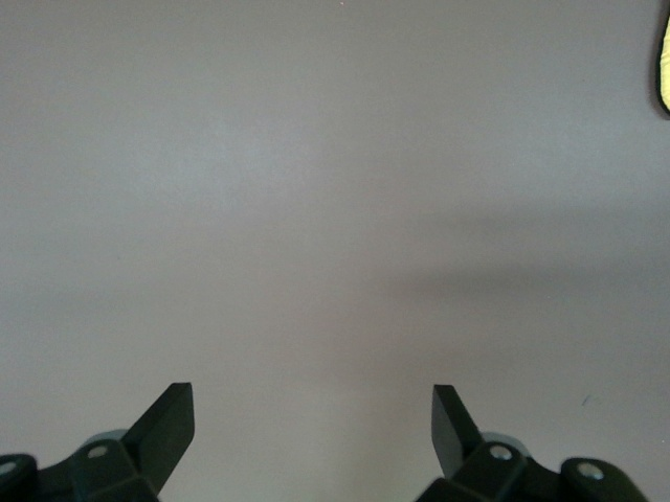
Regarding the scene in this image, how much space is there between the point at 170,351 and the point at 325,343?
24.8cm

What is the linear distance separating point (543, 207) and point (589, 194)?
66mm

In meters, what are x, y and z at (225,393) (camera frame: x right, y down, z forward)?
(-0.181, 0.223, 0.651)

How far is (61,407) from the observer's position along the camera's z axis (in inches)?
26.37

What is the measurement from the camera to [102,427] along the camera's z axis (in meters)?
0.672

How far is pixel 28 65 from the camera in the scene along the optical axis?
0.579 meters

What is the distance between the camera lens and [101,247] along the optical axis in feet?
2.032

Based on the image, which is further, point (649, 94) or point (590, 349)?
point (590, 349)

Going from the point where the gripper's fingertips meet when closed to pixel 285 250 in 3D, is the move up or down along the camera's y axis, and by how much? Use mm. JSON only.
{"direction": "up", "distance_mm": 70}

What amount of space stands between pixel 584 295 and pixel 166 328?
63.8 cm

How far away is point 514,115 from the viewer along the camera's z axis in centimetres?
55.8

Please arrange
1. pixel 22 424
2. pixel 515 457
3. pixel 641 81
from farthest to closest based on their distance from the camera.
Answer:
pixel 22 424 > pixel 641 81 > pixel 515 457

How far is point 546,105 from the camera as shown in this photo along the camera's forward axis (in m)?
0.554

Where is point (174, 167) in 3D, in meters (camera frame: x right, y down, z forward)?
(-0.241, -0.129, 0.593)

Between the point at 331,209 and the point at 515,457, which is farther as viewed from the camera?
the point at 331,209

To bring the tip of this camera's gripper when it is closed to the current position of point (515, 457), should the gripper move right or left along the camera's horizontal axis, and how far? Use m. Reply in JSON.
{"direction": "right", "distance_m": 0.055}

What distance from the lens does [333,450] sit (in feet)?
2.158

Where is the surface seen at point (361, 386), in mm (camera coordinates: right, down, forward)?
(37, 206, 636)

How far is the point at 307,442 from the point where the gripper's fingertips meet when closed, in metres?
0.552

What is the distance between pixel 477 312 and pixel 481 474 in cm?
53.3

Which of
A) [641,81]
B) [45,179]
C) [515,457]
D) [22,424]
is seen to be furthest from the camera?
[22,424]

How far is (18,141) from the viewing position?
598mm

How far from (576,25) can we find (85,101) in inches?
27.20

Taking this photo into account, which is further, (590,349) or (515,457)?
(590,349)

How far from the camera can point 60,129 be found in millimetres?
592

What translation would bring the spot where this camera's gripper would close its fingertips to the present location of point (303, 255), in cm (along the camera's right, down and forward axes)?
(-4.2, -6.2, 44.0)

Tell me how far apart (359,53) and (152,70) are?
0.965 ft
